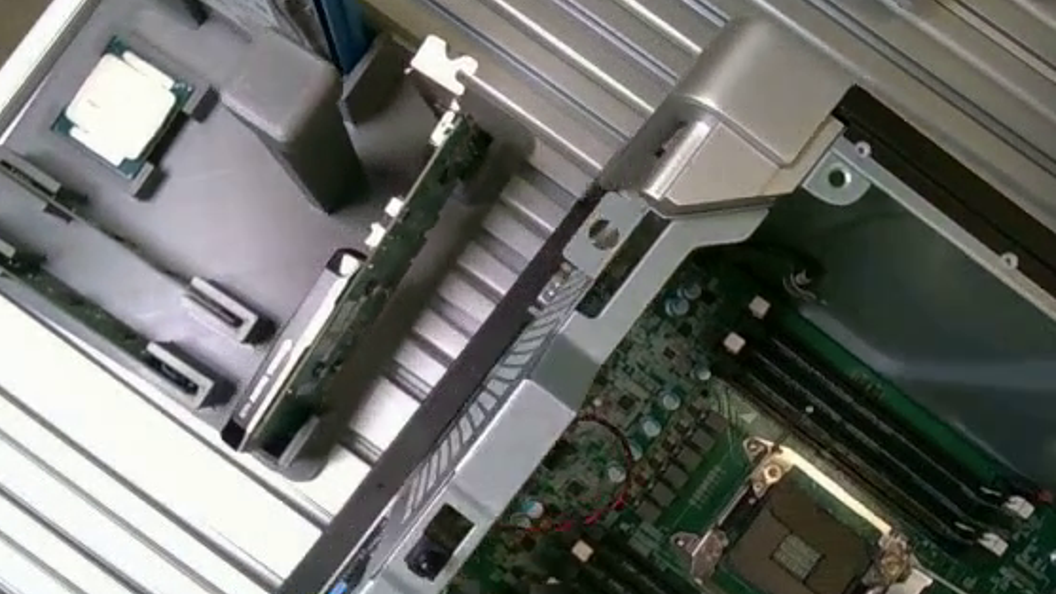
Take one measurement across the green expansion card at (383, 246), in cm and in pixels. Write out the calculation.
Real span ≈ 15.4 cm
Edges: (256, 446), (465, 118)
Apparent span = √((465 − 256)² + (446 − 118)²) = 389 px
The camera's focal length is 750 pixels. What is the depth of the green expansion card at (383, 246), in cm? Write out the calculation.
Depth = focal length × real span ÷ apparent span = 750 × 15.4 ÷ 389 = 29.7 cm
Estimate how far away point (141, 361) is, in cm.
34.2
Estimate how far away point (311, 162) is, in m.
0.275
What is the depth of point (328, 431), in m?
0.364
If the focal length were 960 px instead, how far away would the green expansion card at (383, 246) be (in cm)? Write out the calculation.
Depth = focal length × real span ÷ apparent span = 960 × 15.4 ÷ 389 = 38.0 cm
